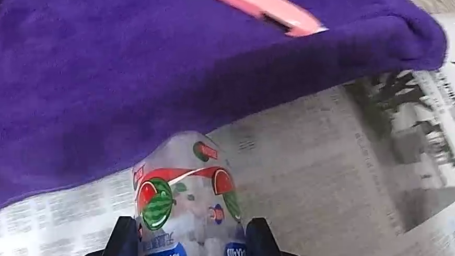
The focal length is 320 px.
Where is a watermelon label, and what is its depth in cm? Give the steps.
Location: (156, 205)
Edges: (147, 179), (164, 223)
Apparent size = √((164 − 147)² + (223 − 179)²) = 47 px
True size ≈ 1.5 cm
Depth = focal length × true size ÷ apparent size = 320 × 1.5 ÷ 47 = 10.2 cm
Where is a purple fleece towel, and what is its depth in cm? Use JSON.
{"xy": [92, 32], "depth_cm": 16.7}
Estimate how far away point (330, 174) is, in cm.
13.6
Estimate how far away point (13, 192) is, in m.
0.121
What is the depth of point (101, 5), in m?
0.177
